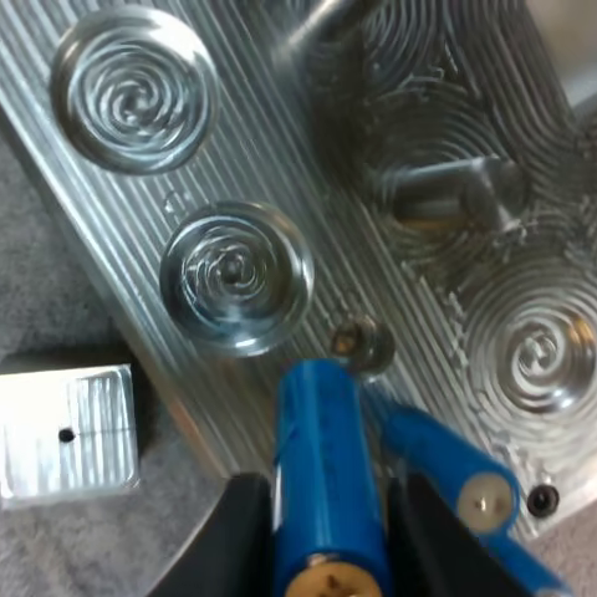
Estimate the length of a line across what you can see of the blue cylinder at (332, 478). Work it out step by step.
Physical size ~ 1.4 cm
Endpoints: (276, 478), (373, 478)
Size in pixels = 373 - 276 = 97 px
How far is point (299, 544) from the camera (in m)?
0.09
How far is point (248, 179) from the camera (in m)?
0.20
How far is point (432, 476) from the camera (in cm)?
18.0
